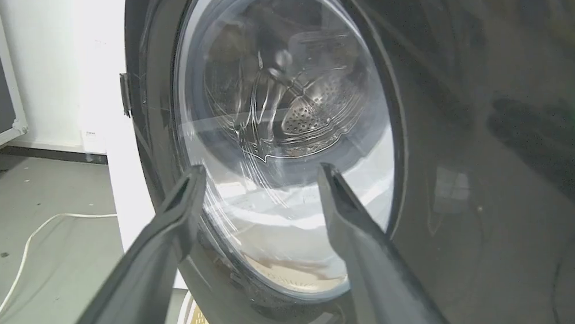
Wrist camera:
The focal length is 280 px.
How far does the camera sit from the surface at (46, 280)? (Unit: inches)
23.9 inches.

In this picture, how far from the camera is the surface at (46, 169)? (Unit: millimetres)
991 millimetres.

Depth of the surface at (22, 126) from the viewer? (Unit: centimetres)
90.6 centimetres.

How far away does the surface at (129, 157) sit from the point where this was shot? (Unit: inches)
17.8 inches.

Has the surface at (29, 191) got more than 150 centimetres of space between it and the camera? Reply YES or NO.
NO.

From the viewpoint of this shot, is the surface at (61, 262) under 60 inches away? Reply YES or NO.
YES.

